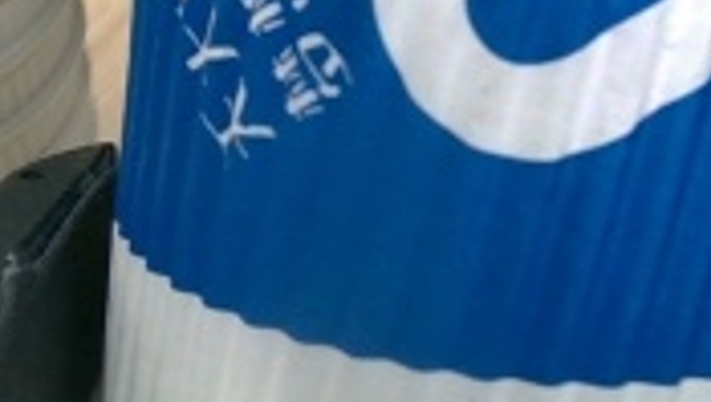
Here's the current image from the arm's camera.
Depth of the spot at (x=115, y=391) from the viewer? No need to be exact. -> Around 75 millimeters.
Is the spot at (x=192, y=176) more in the foreground than the spot at (x=123, y=14)? -> Yes.
Looking at this photo, what's the depth of the spot at (x=2, y=245)? No need to be exact. -> Around 74 millimeters.
Straight-line distance, the spot at (x=123, y=14) to the spot at (x=83, y=140)? No need to be exact. -> Around 95 millimeters.
Looking at this photo, is the spot at (x=501, y=322) or the spot at (x=2, y=233) farther from where the picture was taken? -> The spot at (x=2, y=233).
Estimate the real-world distance between the spot at (x=192, y=176) and the spot at (x=2, y=245). No need to be exact. -> Around 23 millimeters.
Tell me the distance from the viewpoint to the spot at (x=83, y=140). No need to be exact. -> Around 186 millimeters.
